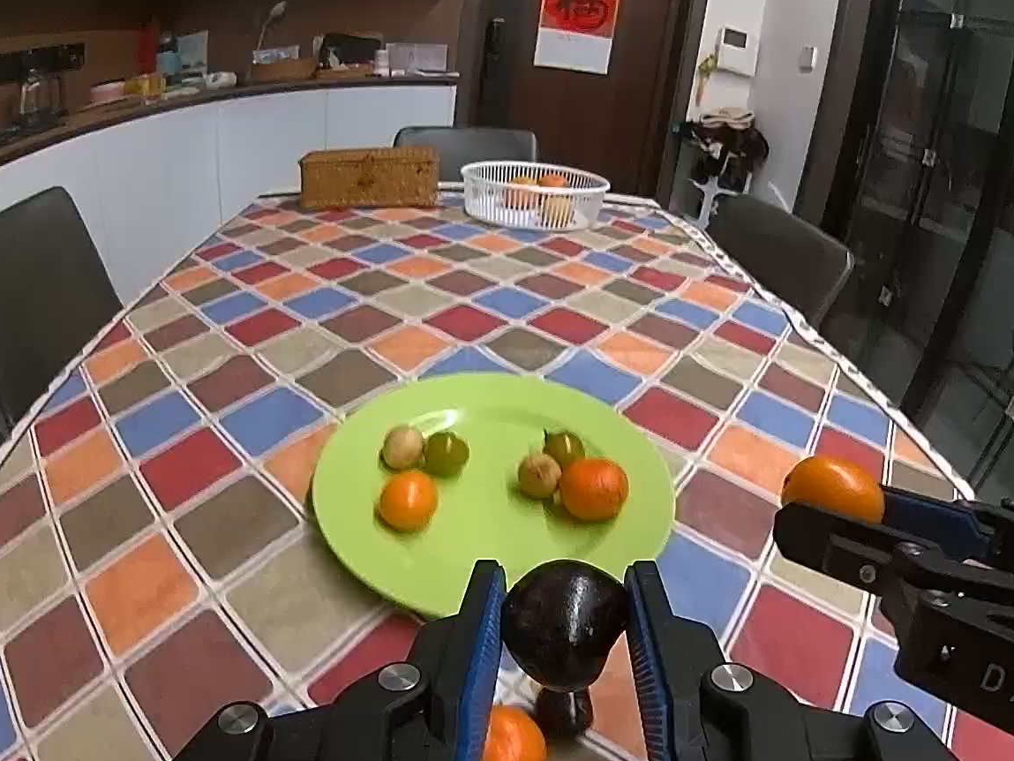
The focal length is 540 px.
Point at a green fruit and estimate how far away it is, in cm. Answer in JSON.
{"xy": [445, 449], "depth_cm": 32.9}
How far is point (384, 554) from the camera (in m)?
0.27
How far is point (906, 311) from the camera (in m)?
1.46
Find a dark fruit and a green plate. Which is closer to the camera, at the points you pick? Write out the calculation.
Dark fruit: at (562, 617), depth ≈ 10.4 cm
Green plate: at (504, 418), depth ≈ 39.2 cm
Compare the depths: 10.4 < 39.2
Closer to the camera: dark fruit
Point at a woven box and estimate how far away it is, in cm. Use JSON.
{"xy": [337, 178], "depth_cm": 81.8}
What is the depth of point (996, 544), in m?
0.13
